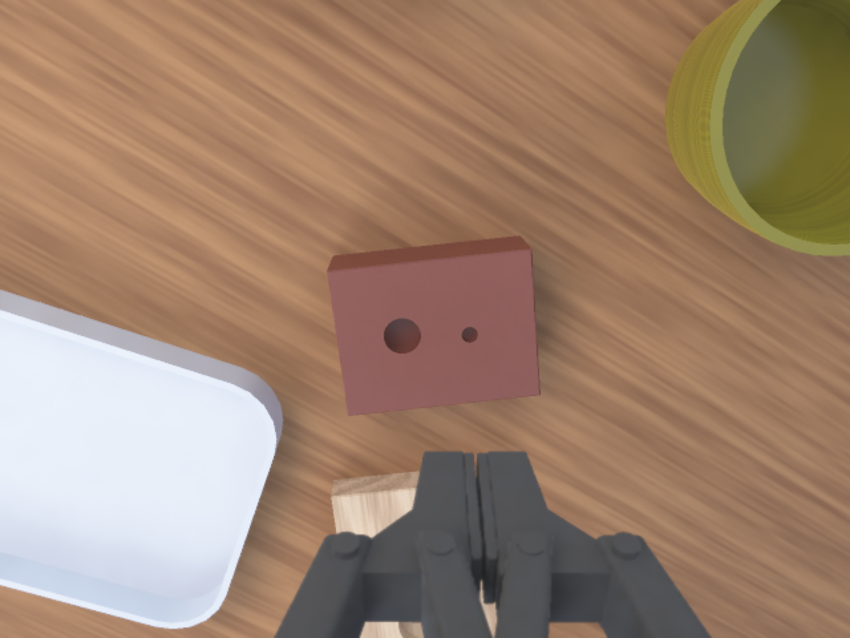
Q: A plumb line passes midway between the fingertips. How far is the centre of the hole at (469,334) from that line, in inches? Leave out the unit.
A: 0.3
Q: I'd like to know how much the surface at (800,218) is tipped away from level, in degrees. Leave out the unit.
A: 82
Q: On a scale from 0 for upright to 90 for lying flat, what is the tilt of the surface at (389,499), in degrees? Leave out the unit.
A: 89
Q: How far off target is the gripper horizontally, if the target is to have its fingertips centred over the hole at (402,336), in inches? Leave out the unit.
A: 0.5
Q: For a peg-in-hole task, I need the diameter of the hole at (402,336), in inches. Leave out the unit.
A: 0.5
